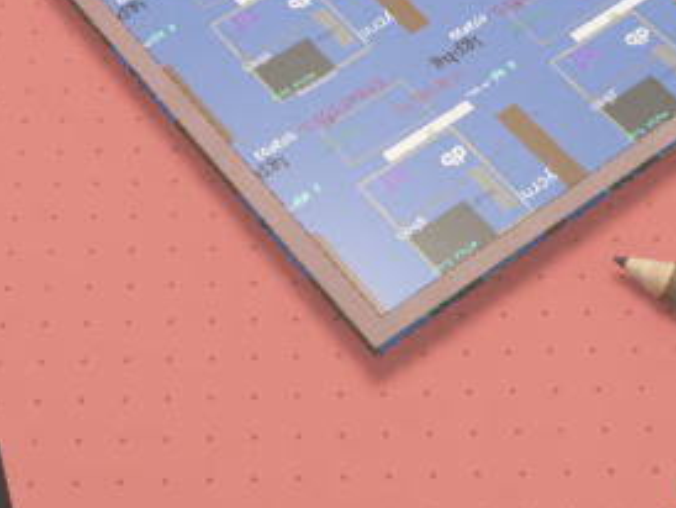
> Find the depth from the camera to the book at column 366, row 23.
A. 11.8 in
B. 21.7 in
A. 11.8 in
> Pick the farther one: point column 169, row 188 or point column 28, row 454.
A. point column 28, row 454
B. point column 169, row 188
B. point column 169, row 188
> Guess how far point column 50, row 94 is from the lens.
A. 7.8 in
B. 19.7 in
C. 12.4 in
C. 12.4 in
